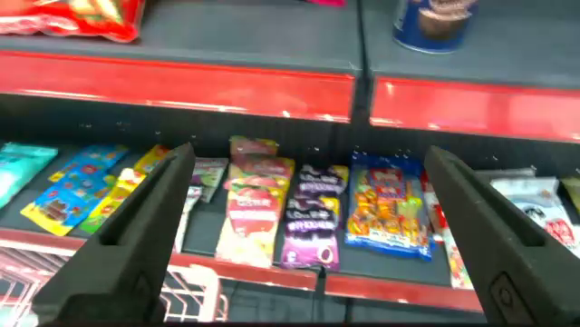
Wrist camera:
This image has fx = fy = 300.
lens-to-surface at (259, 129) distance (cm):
69.2
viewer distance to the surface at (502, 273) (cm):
8.0
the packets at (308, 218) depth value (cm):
60.7
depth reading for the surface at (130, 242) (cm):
7.8
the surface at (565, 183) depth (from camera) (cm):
67.9
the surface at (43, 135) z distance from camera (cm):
79.1
